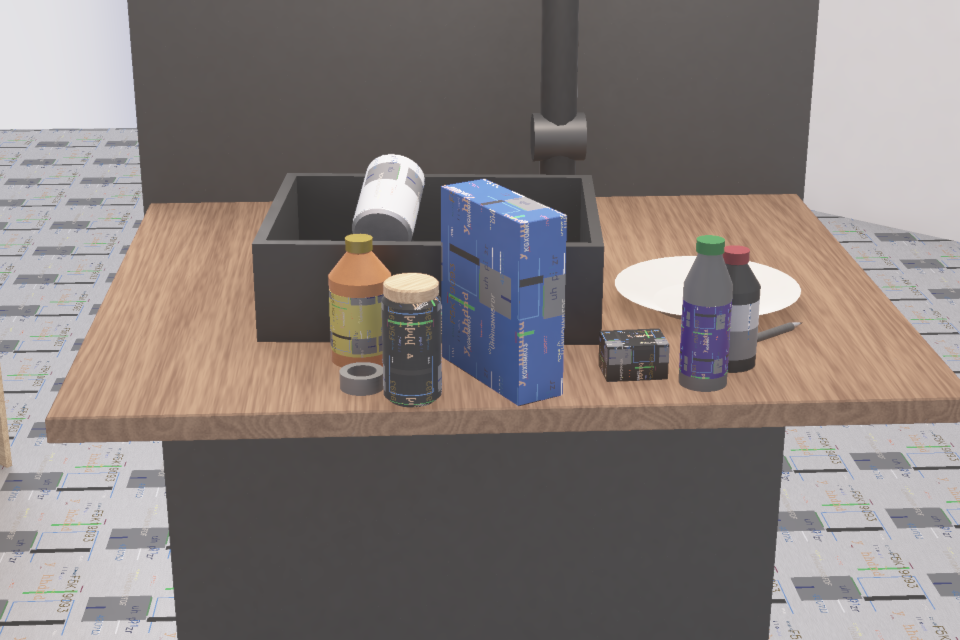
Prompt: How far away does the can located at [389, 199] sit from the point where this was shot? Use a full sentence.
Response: The distance from the camera to the can located at [389, 199] is 1.87 m.

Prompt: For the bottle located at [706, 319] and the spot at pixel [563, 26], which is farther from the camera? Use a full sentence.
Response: Between the bottle located at [706, 319] and the spot at pixel [563, 26], the greater distance from the camera belongs to the spot at pixel [563, 26].

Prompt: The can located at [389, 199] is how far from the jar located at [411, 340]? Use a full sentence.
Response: Measured point to point, the jar located at [411, 340] and the can located at [389, 199] are 0.32 m apart.

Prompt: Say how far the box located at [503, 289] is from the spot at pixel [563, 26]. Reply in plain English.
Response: Straight-line distance, the box located at [503, 289] to the spot at pixel [563, 26]: 0.65 m.

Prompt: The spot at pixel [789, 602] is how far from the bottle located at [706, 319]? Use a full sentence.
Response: The estimated distance from the spot at pixel [789, 602] to the bottle located at [706, 319] is 1.39 m.

